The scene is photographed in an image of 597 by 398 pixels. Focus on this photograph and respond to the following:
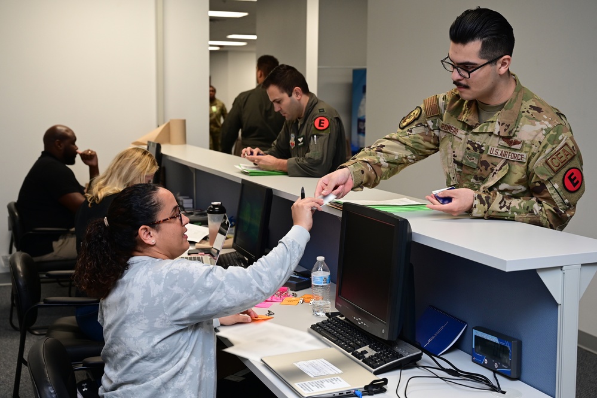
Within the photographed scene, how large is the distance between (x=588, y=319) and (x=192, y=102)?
3565mm

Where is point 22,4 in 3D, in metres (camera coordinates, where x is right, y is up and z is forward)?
(-2.18, 1.53, 4.60)

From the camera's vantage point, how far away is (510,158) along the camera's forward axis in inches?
70.2

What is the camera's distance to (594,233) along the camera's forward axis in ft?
10.6

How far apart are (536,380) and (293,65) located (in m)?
6.06

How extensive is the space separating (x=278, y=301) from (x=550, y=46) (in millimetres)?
2340

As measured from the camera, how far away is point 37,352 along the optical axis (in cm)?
153

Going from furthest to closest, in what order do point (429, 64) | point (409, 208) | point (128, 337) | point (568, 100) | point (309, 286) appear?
1. point (429, 64)
2. point (568, 100)
3. point (309, 286)
4. point (409, 208)
5. point (128, 337)

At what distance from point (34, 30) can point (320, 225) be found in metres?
3.45

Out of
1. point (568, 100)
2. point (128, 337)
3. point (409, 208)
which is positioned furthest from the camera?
point (568, 100)

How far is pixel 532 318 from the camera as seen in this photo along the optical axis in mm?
1454

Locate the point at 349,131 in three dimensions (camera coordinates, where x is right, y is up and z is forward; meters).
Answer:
(0.62, 0.81, 7.05)

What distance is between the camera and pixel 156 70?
16.8 feet

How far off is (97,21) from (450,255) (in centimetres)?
414

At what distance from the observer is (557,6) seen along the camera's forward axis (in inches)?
132

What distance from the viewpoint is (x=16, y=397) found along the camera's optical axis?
2621 mm

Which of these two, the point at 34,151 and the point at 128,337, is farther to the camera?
the point at 34,151

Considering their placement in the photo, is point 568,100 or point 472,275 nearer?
point 472,275

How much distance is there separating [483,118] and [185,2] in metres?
3.83

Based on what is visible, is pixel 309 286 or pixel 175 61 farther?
pixel 175 61

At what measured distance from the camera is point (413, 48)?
14.8 ft

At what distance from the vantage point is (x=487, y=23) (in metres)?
1.73

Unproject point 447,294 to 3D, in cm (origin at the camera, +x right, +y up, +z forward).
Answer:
(45, -29, 175)
